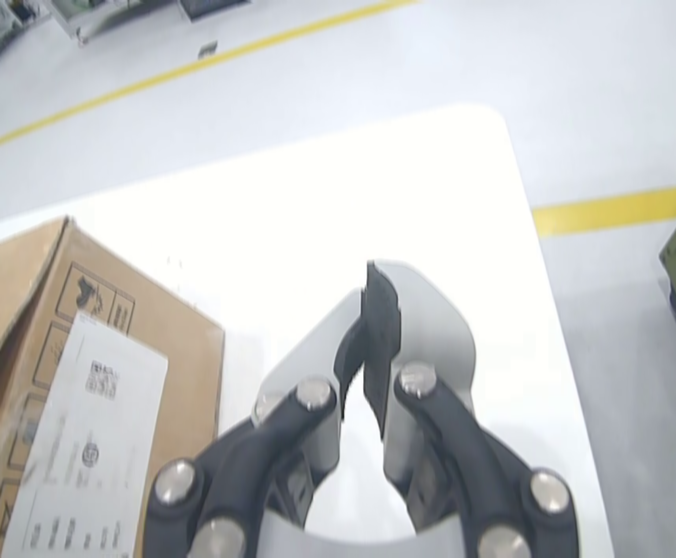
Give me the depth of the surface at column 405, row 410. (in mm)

The camera is 82mm from the surface at column 405, row 410.

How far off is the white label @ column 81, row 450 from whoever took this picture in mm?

Approximately 202mm.

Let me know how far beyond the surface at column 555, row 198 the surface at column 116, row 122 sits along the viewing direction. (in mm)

1117mm.

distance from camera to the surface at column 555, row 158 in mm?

It's about 1069mm away.

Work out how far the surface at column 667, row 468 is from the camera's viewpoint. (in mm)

I'd estimate 621mm.

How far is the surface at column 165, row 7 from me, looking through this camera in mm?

Depth: 2854mm.

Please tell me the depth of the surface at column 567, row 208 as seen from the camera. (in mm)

972mm.

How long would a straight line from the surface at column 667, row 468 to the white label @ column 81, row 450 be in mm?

They're about 906mm apart.

